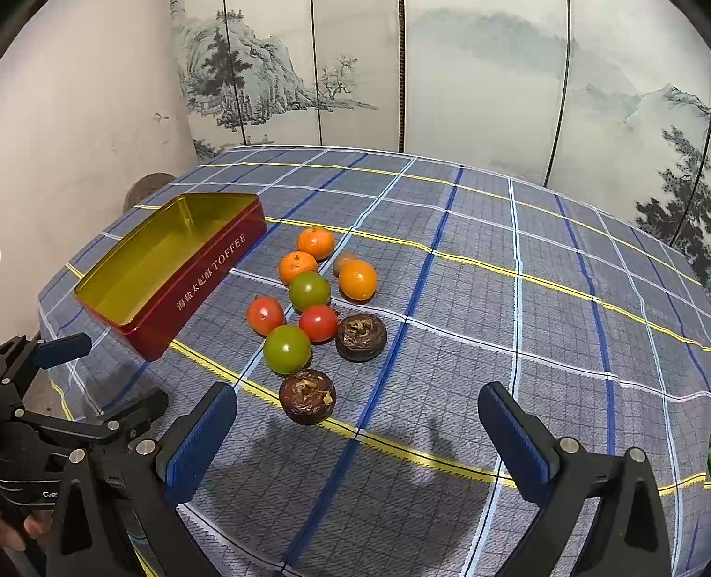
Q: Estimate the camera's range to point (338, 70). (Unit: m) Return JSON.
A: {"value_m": 0.885}
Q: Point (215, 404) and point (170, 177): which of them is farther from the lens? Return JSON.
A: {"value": "point (170, 177)"}
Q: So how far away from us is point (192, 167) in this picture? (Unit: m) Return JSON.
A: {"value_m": 1.618}
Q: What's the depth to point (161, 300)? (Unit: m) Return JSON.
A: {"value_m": 0.219}
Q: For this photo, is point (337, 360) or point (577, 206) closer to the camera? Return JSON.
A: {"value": "point (337, 360)"}
